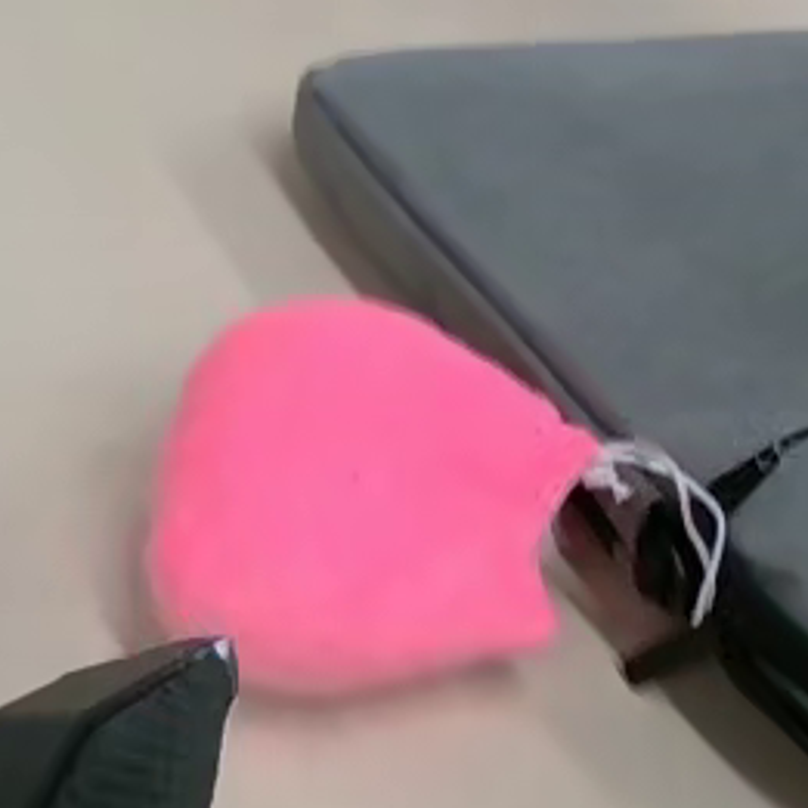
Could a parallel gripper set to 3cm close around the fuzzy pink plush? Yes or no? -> No.
